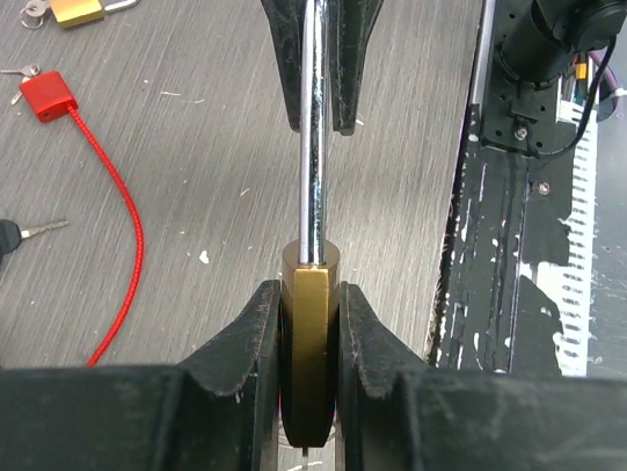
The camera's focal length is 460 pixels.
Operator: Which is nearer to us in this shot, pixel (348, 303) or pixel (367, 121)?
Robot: pixel (348, 303)
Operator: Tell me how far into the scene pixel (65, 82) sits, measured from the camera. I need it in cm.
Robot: approximately 37.8cm
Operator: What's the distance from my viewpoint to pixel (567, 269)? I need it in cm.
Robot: approximately 39.7cm
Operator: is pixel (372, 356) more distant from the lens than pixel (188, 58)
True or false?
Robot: false
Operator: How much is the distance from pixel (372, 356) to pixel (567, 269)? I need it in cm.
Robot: approximately 37.7cm
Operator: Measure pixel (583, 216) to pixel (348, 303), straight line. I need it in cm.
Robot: approximately 38.2cm
